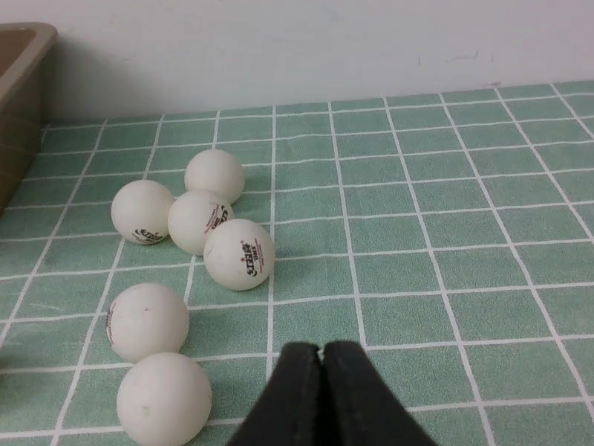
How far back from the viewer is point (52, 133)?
570 mm

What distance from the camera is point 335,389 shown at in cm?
9.7

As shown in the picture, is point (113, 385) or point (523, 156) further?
point (523, 156)

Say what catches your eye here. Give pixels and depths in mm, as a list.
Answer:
- balls [238, 254]: 362 mm

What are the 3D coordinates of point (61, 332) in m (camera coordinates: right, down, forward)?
(-0.127, 0.059, 0.365)

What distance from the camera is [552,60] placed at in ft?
1.884

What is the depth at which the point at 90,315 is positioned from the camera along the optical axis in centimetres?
37.5

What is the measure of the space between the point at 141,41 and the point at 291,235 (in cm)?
23.0

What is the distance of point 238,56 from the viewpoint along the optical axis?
557 mm

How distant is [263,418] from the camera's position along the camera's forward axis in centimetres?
8.9

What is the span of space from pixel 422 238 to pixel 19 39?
0.332 m

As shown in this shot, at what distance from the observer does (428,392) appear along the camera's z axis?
0.313m

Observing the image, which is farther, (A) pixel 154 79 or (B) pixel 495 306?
(A) pixel 154 79

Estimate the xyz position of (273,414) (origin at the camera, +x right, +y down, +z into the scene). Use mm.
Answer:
(-3, 25, 90)

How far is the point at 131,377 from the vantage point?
289mm

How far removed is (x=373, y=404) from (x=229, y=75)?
502 mm

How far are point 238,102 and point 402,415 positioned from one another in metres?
0.512
